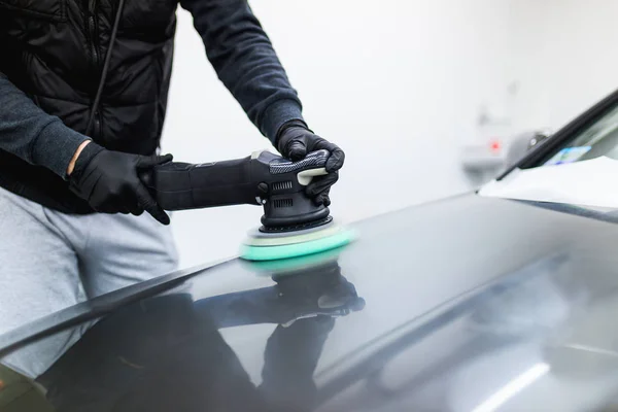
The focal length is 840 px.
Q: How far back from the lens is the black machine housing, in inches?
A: about 46.2 inches
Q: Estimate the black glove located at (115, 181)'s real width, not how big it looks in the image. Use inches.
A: about 3.5 inches
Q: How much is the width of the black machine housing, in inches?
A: about 4.0 inches
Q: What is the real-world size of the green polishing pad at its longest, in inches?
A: about 6.6 inches
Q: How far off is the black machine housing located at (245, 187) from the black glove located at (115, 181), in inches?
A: about 7.0 inches
